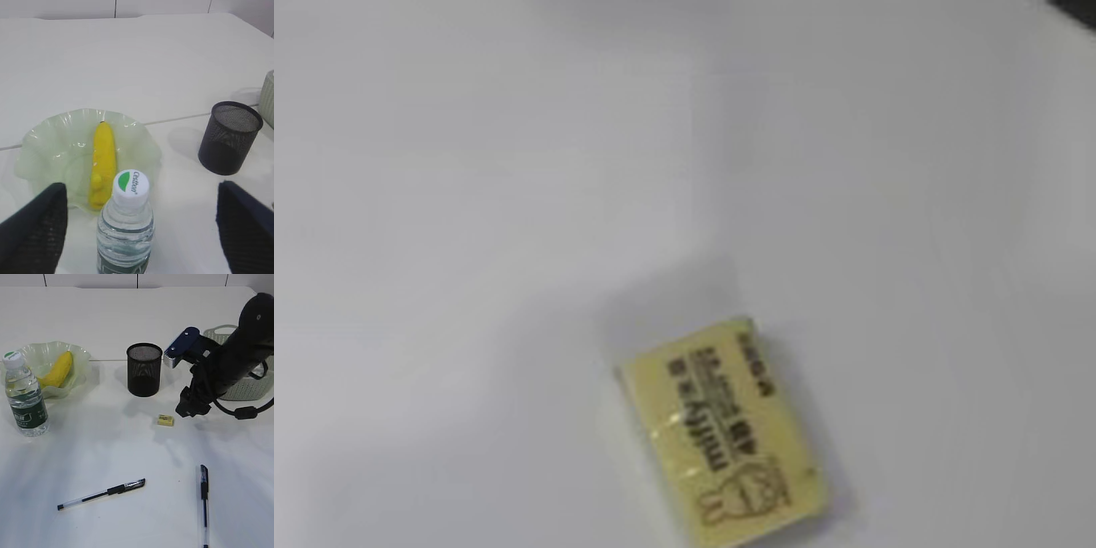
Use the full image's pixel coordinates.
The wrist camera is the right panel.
<question>How far is the yellow eraser at [728, 439] from me, looking through this camera, in centimetres? Return JSON.</question>
<answer>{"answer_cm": 19.5}</answer>
<question>open gripper how much for the yellow eraser at [728, 439], in centimetres? Return JSON.</question>
<answer>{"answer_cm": 2.3}</answer>
<question>Along its longest axis, how long is the yellow eraser at [728, 439], in centimetres? Return JSON.</question>
<answer>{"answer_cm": 3.3}</answer>
